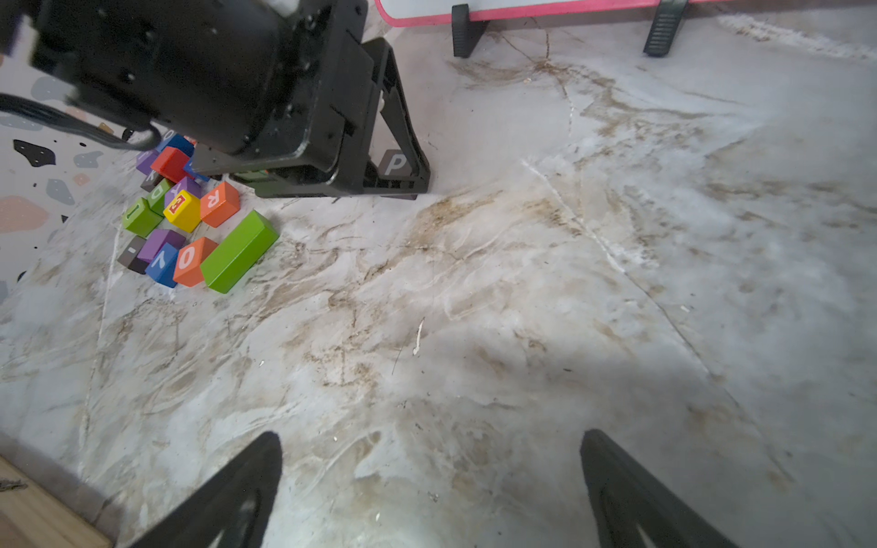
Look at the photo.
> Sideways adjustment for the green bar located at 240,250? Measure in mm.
148 mm to the left
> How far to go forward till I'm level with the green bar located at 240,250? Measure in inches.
6.0 in
